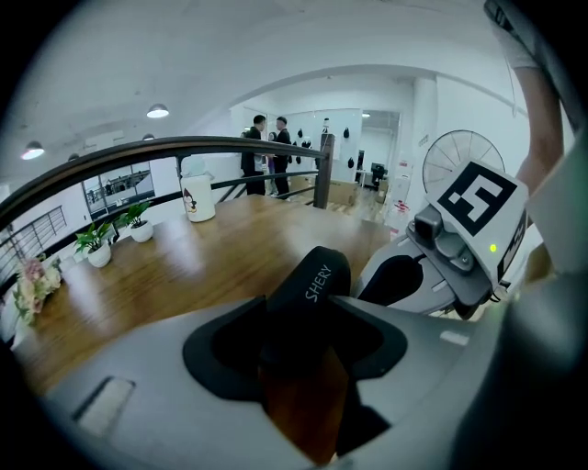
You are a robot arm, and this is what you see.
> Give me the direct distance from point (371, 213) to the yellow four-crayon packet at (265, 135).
I can't tell, because I don't see any yellow four-crayon packet.
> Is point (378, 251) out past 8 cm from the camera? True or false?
true
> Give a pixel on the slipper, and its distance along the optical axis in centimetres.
I don't see any slipper in this image.
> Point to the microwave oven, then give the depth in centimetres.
I can't spot any microwave oven.
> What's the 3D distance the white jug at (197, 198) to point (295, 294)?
approx. 35.9 cm
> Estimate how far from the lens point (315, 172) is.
approx. 142.2 cm
